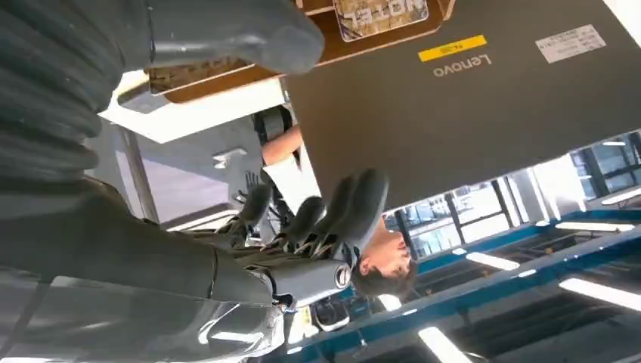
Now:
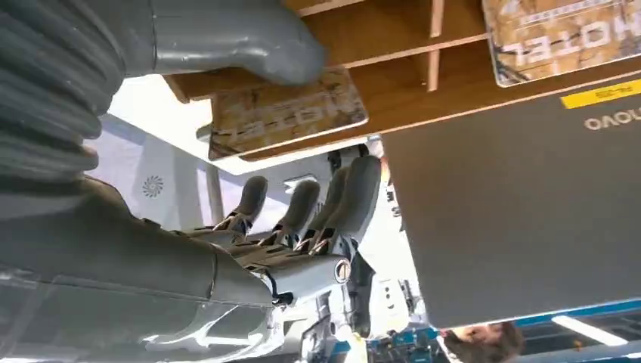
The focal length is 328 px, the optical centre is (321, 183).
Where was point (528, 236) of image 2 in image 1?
[396, 156]
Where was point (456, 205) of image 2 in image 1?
[345, 139]
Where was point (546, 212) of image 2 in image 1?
[407, 139]
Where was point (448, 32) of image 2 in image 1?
[300, 4]
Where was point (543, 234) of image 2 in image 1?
[406, 154]
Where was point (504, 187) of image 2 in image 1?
[379, 123]
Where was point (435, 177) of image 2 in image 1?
[329, 119]
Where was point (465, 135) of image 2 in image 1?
[349, 85]
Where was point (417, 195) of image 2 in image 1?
[316, 135]
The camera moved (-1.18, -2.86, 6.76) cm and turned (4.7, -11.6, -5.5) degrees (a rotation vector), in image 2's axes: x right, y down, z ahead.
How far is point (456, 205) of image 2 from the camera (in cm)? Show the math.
Same point in image 1: (345, 139)
Lens distortion: small
Without the rotation = (345, 139) rotated by (-4.7, 11.6, 5.5) degrees = (416, 171)
Parallax in x = 416 - 456 = -40 px
Pixels from centre = 416 - 321 = 95 px
Depth = (focal length * move right - pixels from centre * move ahead) / parallax = (328 * (-1.18) - 95 * 6.76) / (-40) = (-387.04 - 642.2) / (-40) = -1029.24 / (-40) = 25.7 cm
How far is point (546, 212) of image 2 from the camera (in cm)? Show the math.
Same point in image 1: (407, 139)
Lens distortion: small
Without the rotation = (407, 139) rotated by (-4.7, 11.6, 5.5) degrees = (485, 176)
Parallax in x = 485 - 546 = -61 px
Pixels from centre = 485 - 321 = 164 px
Depth = (focal length * move right - pixels from centre * move ahead) / parallax = (328 * (-1.18) - 164 * 6.76) / (-61) = (-387.04 - 1108.64) / (-61) = -1495.68 / (-61) = 24.5 cm
